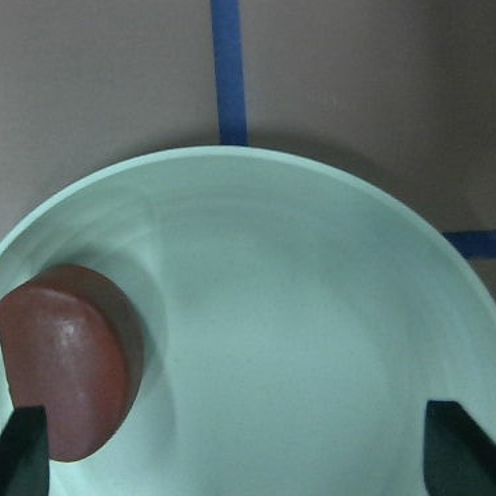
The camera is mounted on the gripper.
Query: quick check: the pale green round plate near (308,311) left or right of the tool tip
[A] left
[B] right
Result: B
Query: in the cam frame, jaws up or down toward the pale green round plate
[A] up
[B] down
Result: A
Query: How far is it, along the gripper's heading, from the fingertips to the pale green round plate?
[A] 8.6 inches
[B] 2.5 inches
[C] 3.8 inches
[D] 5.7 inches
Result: B
